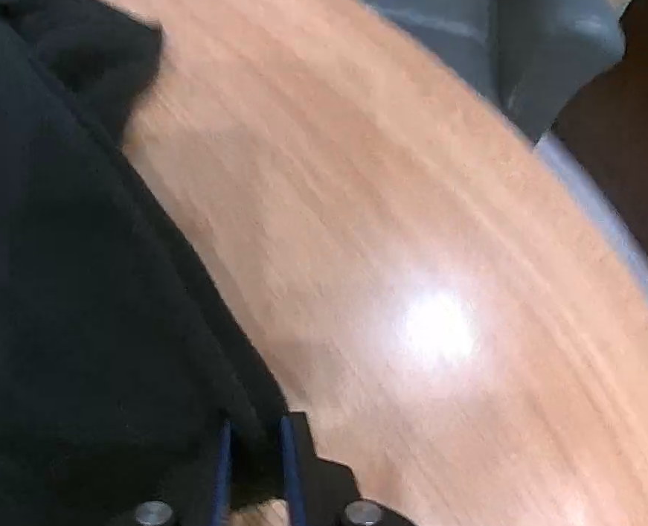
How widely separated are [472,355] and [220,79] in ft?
0.510

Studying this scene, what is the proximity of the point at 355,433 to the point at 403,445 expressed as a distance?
0.056 ft

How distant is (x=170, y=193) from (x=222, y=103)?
0.049 m

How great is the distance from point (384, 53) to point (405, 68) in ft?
0.042

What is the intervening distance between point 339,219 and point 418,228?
0.031 m

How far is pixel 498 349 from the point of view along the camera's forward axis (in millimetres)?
162

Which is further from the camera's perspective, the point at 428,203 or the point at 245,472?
the point at 428,203

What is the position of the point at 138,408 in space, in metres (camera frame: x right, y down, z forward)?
(-0.061, 0.048, 0.139)

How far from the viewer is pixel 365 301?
16.3cm

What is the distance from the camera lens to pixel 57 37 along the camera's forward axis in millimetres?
191

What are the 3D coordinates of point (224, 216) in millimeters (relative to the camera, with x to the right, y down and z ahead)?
(-36, -18, 169)

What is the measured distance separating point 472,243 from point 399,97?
2.98 inches

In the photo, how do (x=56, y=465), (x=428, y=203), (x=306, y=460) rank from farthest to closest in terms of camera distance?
(x=428, y=203)
(x=56, y=465)
(x=306, y=460)

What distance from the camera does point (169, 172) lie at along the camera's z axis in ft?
0.569

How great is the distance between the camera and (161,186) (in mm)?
170

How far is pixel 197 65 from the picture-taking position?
19.7 cm

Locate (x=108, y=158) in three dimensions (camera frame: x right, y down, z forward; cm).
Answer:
(-8.4, -4.4, 16.9)

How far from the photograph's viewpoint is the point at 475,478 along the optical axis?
144 millimetres

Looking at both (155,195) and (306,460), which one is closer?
(306,460)

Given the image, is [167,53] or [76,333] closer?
[76,333]

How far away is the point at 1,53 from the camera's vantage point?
0.558 feet

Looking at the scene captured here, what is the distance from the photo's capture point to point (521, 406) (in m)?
0.155

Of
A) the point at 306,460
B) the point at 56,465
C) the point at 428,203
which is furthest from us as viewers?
the point at 428,203
